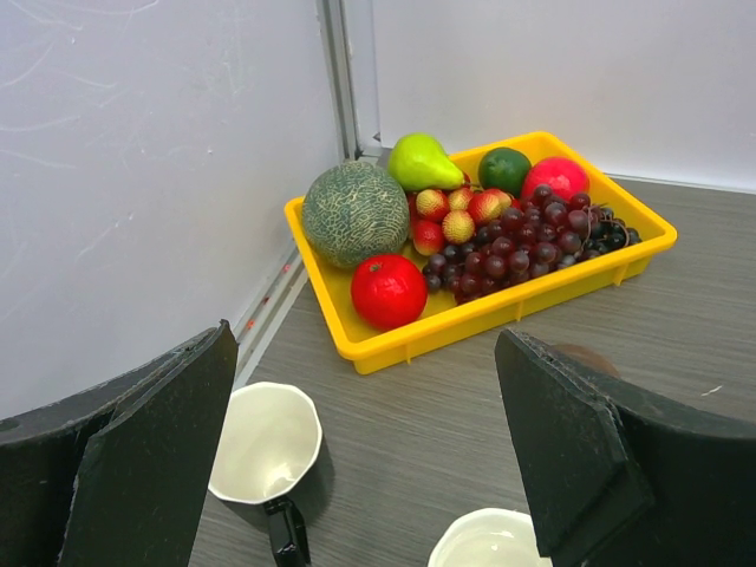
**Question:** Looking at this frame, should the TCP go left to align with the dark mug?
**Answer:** Yep.

